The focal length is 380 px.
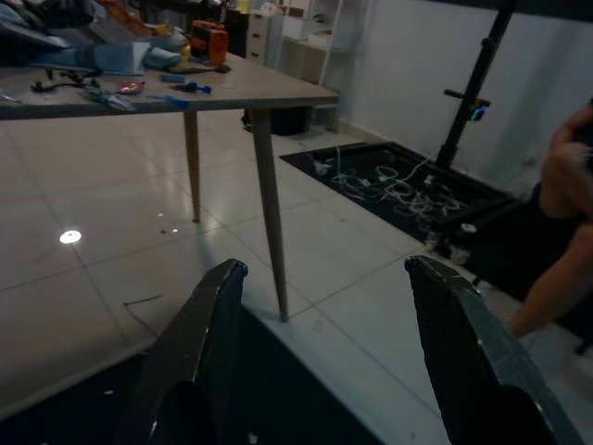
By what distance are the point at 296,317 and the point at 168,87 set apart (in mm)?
777

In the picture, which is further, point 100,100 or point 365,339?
point 365,339

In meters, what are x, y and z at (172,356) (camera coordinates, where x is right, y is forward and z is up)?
(-0.024, 0.071, -0.026)

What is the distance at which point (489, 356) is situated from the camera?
2.72 inches

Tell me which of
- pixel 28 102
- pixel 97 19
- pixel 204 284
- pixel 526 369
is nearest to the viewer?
pixel 526 369

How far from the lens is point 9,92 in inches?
20.53

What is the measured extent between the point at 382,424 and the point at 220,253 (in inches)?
31.26

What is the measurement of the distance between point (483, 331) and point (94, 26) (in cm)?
100.1

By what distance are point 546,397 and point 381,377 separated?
108.0 cm

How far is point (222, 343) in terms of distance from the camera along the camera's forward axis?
84mm

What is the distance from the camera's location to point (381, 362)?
1.090 m

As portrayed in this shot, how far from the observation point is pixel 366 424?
3.017 feet

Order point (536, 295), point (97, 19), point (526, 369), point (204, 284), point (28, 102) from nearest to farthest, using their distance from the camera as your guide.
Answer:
1. point (526, 369)
2. point (204, 284)
3. point (28, 102)
4. point (97, 19)
5. point (536, 295)

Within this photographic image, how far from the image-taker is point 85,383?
900 millimetres

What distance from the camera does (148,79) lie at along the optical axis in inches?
28.01

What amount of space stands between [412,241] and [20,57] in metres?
1.474

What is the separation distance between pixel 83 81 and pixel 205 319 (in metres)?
0.695

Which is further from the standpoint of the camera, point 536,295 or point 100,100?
point 536,295

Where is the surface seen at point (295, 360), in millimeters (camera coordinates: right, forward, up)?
(-14, 1044, -391)

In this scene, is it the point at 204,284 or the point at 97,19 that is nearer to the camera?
the point at 204,284

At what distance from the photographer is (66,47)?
2.311 feet

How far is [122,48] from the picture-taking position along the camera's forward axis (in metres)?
0.696

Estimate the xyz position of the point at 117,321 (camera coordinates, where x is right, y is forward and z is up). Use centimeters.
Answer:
(-52.7, 107.4, -29.2)
